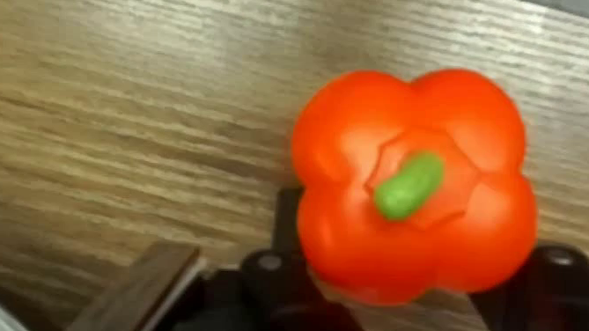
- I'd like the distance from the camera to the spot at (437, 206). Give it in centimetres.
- about 11.6cm
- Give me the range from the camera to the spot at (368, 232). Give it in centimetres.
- about 11.6cm
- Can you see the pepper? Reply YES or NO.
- YES
